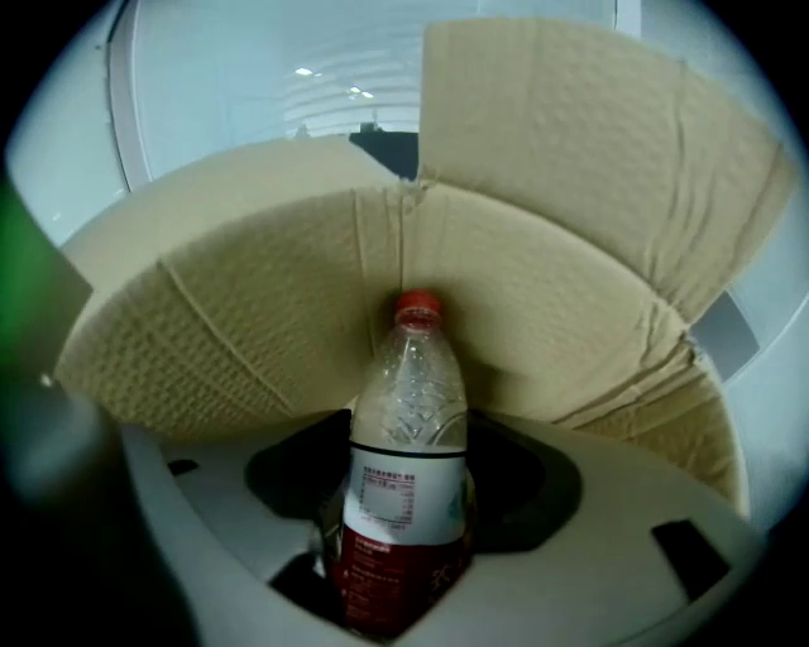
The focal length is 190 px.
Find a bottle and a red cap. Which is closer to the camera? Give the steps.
Bottle: at (420, 389), depth ≈ 8.8 cm
Red cap: at (417, 300), depth ≈ 11.4 cm
Comparison: 8.8 < 11.4
Answer: bottle
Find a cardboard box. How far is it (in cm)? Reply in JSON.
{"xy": [240, 266], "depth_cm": 6.6}
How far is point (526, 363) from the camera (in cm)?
10.7
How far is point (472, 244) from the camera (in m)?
0.095
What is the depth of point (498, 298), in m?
0.100
